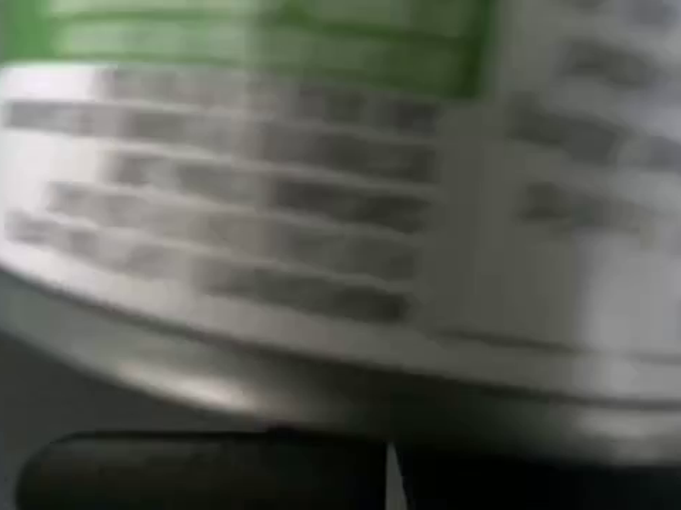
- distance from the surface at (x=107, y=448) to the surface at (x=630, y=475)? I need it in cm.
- 4.1 cm
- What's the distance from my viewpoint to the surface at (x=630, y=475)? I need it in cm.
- 3.6 cm
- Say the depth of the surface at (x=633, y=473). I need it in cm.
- 3.6 cm
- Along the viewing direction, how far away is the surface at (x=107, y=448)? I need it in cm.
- 3.4 cm
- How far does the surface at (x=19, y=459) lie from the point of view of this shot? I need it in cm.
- 9.8 cm
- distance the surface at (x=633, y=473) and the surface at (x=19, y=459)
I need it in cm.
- 11.5 cm
